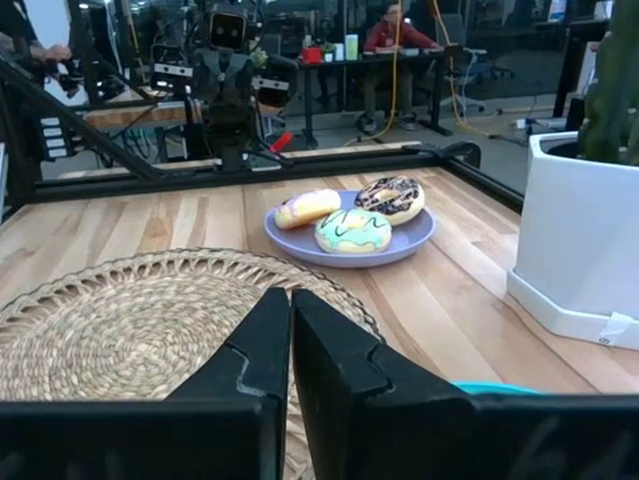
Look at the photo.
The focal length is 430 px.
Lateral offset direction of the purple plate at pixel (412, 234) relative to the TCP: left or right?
In this image, the purple plate at pixel (412, 234) sits on the gripper's right.

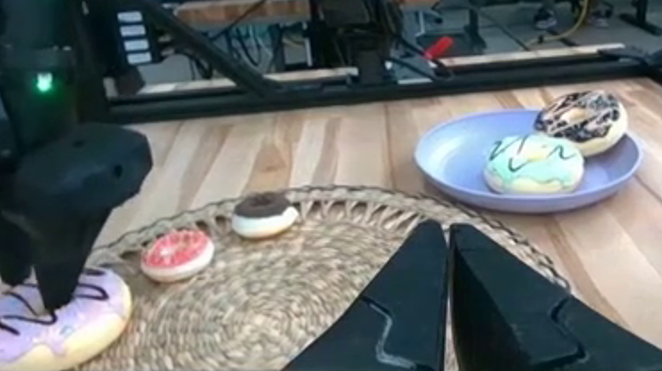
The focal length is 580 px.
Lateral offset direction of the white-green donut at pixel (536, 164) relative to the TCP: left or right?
In this image, the white-green donut at pixel (536, 164) sits on the gripper's right.

